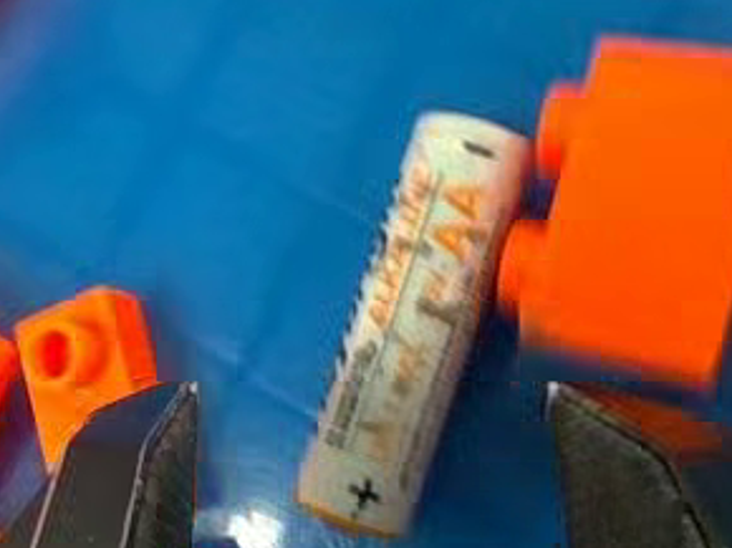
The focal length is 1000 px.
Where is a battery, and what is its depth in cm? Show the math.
Position in the image: (415, 327)
Edge pixels: (345, 526), (481, 119)
Apparent size = √((481 − 345)² + (526 − 119)²) = 429 px
Real size ≈ 4.7 cm
Depth = focal length × real size / apparent size = 1000 × 4.7 / 429 = 11.0 cm
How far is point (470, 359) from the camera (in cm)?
11.7
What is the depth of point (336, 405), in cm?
11.1
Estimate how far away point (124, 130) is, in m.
0.141
